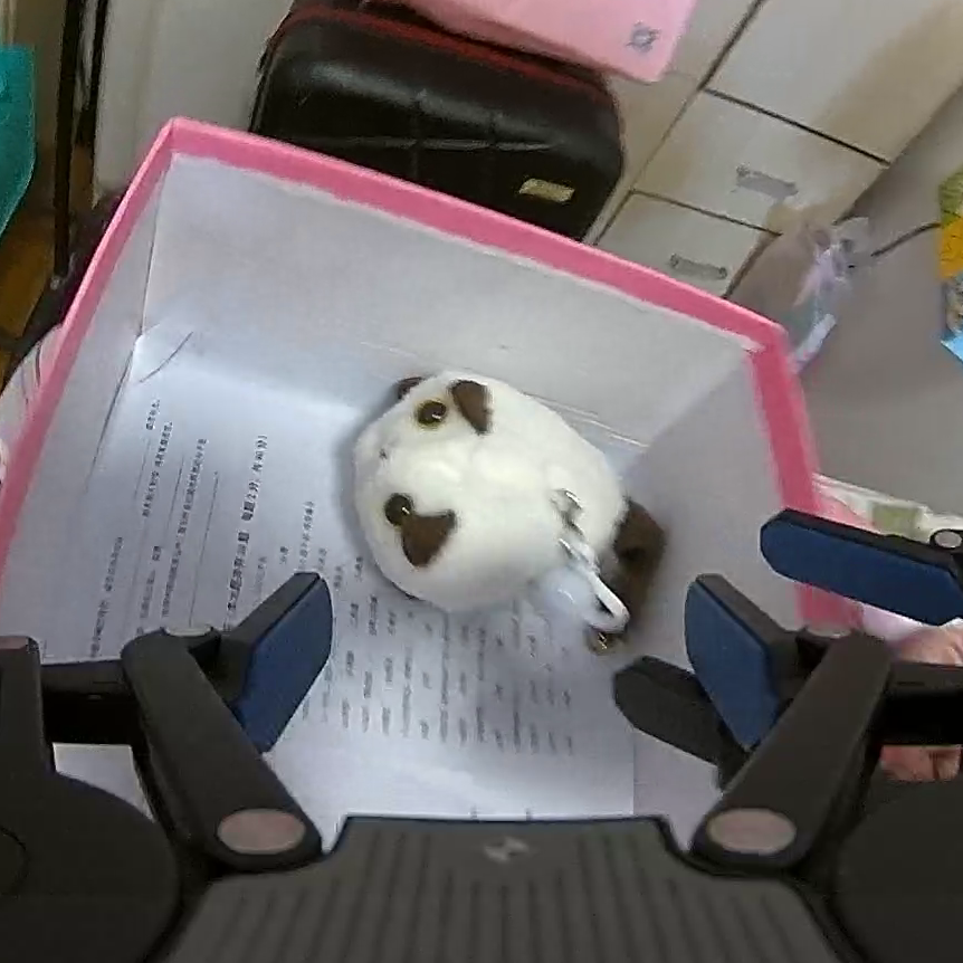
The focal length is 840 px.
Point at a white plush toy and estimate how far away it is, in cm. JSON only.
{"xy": [479, 494], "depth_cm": 23.8}
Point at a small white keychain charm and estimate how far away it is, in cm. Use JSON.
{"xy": [585, 594], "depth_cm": 25.0}
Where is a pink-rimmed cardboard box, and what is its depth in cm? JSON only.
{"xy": [775, 388], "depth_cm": 26.2}
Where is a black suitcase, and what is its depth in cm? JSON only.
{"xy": [435, 120], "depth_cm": 71.2}
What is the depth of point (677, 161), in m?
1.068
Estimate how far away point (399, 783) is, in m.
0.238
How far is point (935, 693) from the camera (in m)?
0.087
